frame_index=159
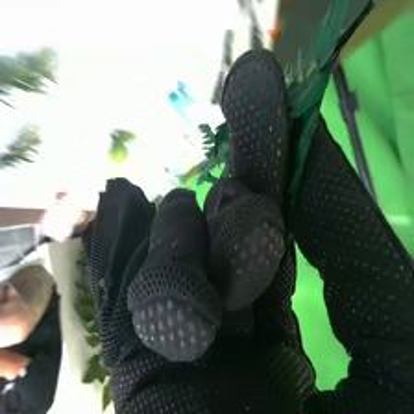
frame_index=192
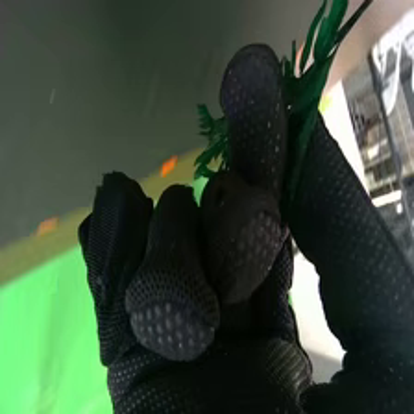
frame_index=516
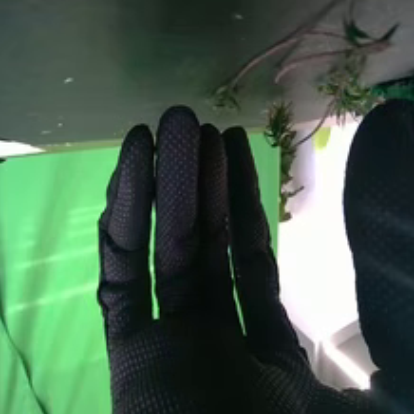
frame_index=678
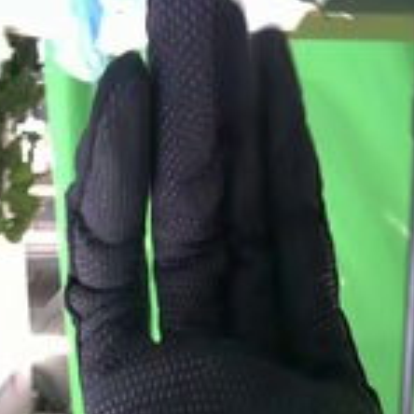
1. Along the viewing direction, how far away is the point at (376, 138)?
111.0cm
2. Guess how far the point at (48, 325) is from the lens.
361.2cm
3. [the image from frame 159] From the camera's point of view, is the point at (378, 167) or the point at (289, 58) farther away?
The point at (378, 167)
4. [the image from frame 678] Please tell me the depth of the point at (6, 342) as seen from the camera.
312.7cm
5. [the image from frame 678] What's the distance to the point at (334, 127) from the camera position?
110.2cm
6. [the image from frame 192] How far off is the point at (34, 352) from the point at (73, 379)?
18.4cm
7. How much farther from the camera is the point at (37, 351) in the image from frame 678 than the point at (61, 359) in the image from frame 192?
246.4cm
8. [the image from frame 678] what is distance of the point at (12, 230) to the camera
263.9cm
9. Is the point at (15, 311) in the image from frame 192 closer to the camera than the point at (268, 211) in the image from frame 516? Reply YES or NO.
YES
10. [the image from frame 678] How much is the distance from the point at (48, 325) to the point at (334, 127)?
344.2cm
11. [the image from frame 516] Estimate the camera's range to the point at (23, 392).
103.3cm
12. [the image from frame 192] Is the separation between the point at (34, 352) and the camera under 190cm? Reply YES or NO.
YES
